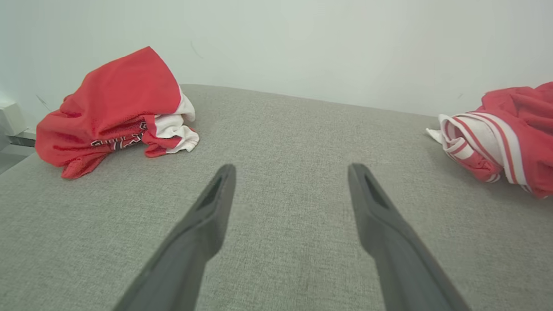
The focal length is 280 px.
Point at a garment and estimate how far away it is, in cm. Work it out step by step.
Position in the image: (129, 108)
Edges: (36, 130), (184, 95)
Span in pixels = sqrt((184 - 36)**2 + (130 - 95)**2) = 152 px
True span ~ 15.0 cm
Depth = focal length * true span / span in pixels = 280 * 15.0 / 152 = 27.6 cm
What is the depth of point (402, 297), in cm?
6.5
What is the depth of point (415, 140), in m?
0.345
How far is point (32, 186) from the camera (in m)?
0.249
